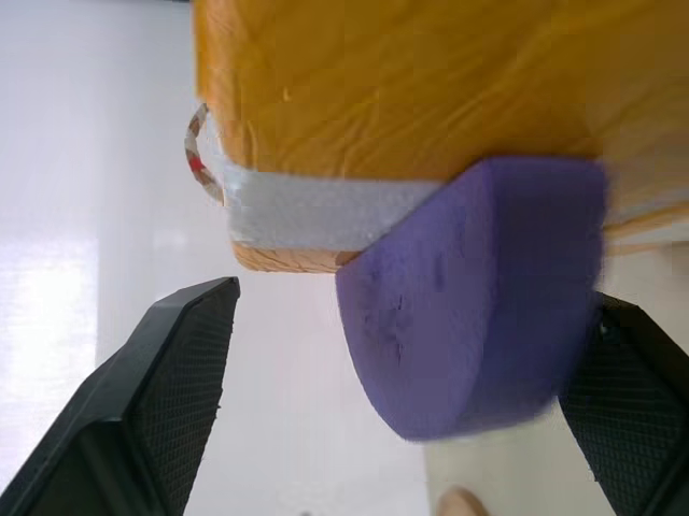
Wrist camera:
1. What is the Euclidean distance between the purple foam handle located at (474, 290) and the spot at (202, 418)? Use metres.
About 0.054 metres
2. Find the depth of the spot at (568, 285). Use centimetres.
About 6.2 centimetres
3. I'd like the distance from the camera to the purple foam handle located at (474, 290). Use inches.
About 2.4 inches
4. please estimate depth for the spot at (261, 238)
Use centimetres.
About 7.8 centimetres
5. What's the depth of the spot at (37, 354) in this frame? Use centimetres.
About 49.4 centimetres
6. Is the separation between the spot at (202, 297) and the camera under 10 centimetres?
Yep
